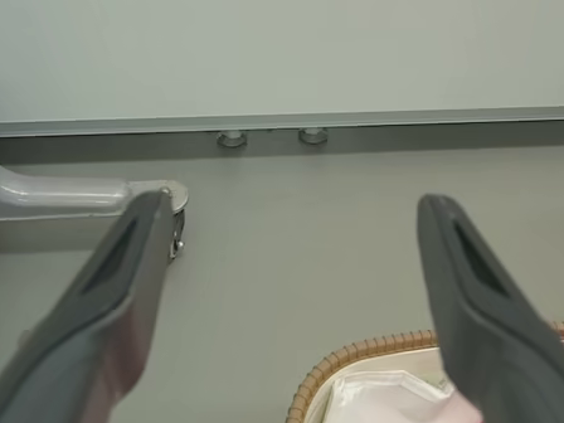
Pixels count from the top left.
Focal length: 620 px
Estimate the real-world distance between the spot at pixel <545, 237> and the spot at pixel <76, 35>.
I'd say 551 mm.
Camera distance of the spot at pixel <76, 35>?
Estimated at 608 mm.
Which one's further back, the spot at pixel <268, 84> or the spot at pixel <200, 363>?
The spot at pixel <268, 84>, by depth.
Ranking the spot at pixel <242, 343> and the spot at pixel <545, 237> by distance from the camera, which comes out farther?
The spot at pixel <545, 237> is deeper.
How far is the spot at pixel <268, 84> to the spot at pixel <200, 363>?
I'd say 303 mm.
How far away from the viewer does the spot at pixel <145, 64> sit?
I'd say 642 mm.
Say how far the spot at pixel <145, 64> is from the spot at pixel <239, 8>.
That's roughly 119 mm.
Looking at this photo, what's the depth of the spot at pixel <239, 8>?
Estimated at 605 mm.
